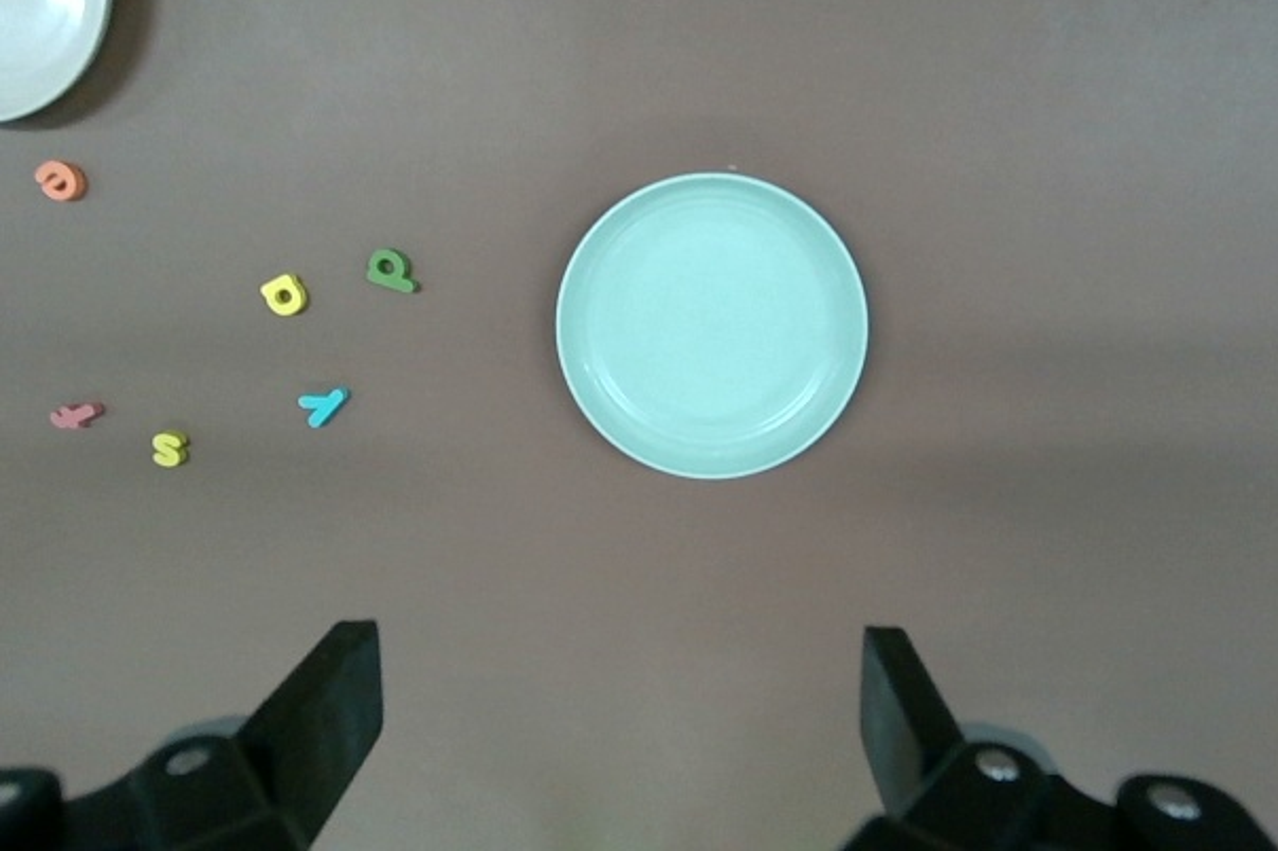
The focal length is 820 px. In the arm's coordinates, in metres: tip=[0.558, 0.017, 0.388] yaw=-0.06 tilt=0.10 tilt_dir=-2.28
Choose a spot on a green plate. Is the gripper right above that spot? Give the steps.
Green plate: pixel (711, 322)
Going straight down, the gripper lands at: (694, 325)
Offset right in the picture ≈ 0.012 m
Offset up in the picture ≈ 0.002 m
Picture right, in the arm's axes = (cos(yaw), sin(yaw)) = (cos(-0.06), sin(-0.06)) = (0.998, -0.060)
Picture up, in the arm's axes = (-sin(yaw), cos(yaw)) = (0.060, 0.998)
Move = offset right · picture right + offset up · picture up = 0.012 · (0.998, -0.060) + 0.002 · (0.060, 0.998) = (0.012, 0.001) m
Target = tip + move = (0.558, 0.017) + (0.012, 0.001) = (0.570, 0.018) m
Distance to move = √(0.012² + 0.001²) = 0.012 m
Lined up (within 0.02 m)? 0.012 < 0.02, so yes
